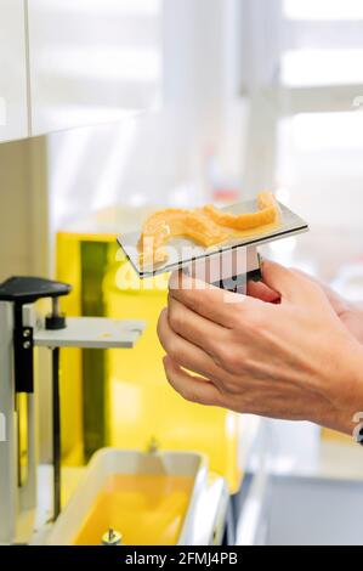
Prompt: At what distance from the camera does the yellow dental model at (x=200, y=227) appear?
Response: Approximately 91 cm

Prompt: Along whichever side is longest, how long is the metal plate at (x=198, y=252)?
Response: Approximately 12 cm

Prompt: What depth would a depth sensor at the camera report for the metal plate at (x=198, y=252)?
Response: Approximately 89 cm

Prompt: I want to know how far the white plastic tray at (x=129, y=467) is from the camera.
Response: Approximately 118 cm

